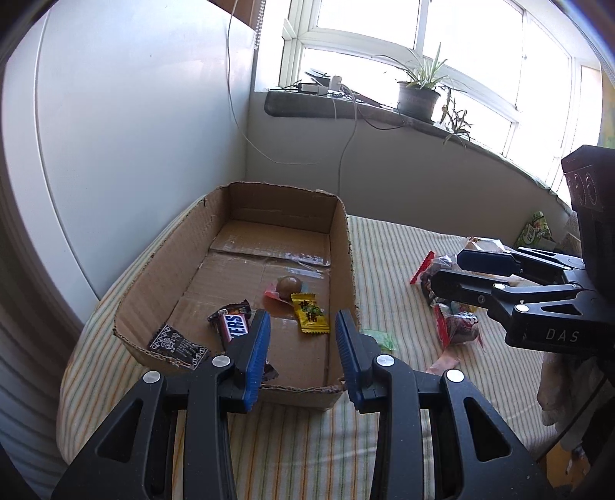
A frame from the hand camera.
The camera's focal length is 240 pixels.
> Please give distance of pixel <148, 253> from pixel <250, 196>. Report lengths in mm. Number only.
166
> How far back from pixel <396, 309> is pixel <190, 175> along the optical axis? Report lengths in mm. Number only.
132
> distance camera pixel <282, 152>
Report lengths in mm. Number only.
671
> From where this photo was taken, how far away is pixel <148, 253>? Report lengths in mm. Number only.
272
> which of pixel <335, 143> and pixel <250, 196> does the camera see from farther away
pixel <335, 143>
> Give me the depth of pixel <314, 383>. Report lengths in mm. Number only.
173
